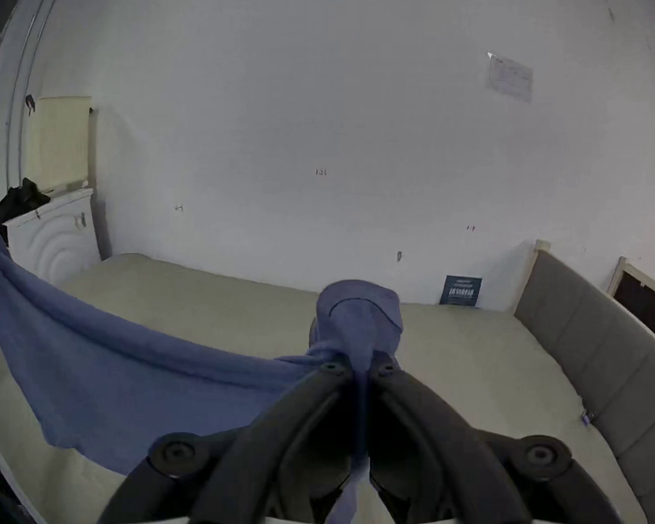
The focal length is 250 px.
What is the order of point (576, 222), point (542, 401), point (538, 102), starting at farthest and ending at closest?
1. point (576, 222)
2. point (538, 102)
3. point (542, 401)

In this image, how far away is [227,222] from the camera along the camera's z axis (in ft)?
3.252

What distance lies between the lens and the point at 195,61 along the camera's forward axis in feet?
2.376

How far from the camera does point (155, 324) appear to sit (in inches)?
27.82

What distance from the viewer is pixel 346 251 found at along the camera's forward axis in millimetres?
975

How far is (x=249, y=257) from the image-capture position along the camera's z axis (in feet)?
3.418

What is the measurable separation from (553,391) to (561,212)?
0.784m

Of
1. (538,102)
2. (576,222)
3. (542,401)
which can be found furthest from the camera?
(576,222)

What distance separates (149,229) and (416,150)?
1.260 meters

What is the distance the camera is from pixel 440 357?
689mm

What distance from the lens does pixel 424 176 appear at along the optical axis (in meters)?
0.818

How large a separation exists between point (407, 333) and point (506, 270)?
562mm

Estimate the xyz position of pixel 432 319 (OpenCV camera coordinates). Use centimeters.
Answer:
(39.4, 22.4, 88.6)

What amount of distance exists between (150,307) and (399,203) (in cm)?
99.1

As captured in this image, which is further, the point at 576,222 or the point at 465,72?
the point at 576,222

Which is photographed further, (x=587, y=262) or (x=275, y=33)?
(x=587, y=262)

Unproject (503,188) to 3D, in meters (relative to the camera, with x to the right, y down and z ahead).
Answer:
(0.676, -0.279, 0.784)

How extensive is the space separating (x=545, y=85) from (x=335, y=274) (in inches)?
47.31

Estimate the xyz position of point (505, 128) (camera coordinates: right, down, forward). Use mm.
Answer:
(651, -498, 687)

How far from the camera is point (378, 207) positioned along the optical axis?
89.0 centimetres

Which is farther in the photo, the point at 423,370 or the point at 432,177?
the point at 432,177

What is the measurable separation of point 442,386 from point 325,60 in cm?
109.4

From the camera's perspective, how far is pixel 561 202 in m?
0.750
